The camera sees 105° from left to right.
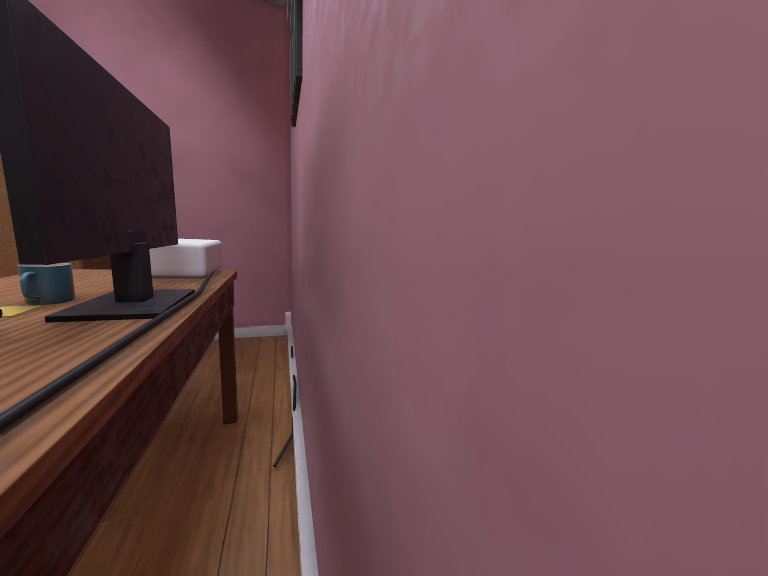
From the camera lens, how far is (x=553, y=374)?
0.308 ft

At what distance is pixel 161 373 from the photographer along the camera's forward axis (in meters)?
0.56

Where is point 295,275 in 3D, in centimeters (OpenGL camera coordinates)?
(-57.5, 8.1, -192.1)

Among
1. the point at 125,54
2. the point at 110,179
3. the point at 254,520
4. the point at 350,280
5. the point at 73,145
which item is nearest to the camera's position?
the point at 350,280

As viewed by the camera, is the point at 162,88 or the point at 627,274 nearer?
the point at 627,274

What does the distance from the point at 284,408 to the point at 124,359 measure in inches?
51.79

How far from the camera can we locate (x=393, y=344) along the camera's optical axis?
0.23m

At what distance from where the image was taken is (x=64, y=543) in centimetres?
31.0

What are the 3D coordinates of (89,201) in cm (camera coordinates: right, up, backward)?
(-55.4, 16.3, -55.6)

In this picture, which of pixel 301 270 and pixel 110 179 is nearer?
pixel 110 179

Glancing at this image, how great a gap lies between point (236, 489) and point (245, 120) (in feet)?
8.29

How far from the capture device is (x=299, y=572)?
0.86 meters

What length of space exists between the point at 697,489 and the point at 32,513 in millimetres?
470

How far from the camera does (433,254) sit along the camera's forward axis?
0.549 feet

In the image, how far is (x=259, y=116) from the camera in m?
2.41

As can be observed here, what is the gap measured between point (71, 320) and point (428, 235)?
815 millimetres

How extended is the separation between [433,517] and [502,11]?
0.807ft

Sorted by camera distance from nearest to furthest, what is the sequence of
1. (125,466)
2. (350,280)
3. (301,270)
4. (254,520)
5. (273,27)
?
(350,280) → (125,466) → (254,520) → (301,270) → (273,27)

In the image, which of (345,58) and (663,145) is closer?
(663,145)

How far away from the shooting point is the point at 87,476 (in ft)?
1.14

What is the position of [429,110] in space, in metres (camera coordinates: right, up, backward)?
(0.026, 0.102, -0.170)

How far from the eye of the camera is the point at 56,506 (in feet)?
0.98

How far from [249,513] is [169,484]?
366mm
